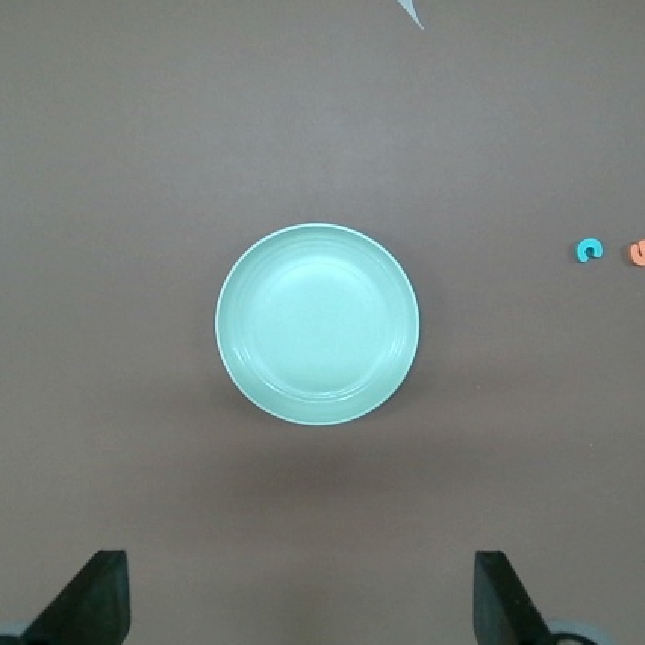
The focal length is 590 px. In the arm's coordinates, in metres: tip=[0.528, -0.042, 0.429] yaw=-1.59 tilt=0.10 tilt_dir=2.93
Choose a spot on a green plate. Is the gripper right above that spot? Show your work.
Green plate: at (315, 323)
Where the gripper would land: (337, 322)
Gap right in the picture ≈ -0.022 m
Gap up in the picture ≈ 0.000 m
Picture right, in the arm's axes = (cos(yaw), sin(yaw)) = (cos(-1.59), sin(-1.59)) = (-0.019, -1.000)
Picture up, in the arm's axes = (-sin(yaw), cos(yaw)) = (1.000, -0.019)
Move = gap right × picture right + gap up × picture up = -0.022 × (-0.019, -1.000) + 0.000 × (1.000, -0.019) = (0.000, 0.022) m
Goal = tip + move = (0.528, -0.042) + (0.000, 0.022) = (0.528, -0.020) m
Length of the move = √(0.000² + 0.022²) = 0.022 m
Lined up (within 0.02 m)? 0.022 ≥ 0.02, so no
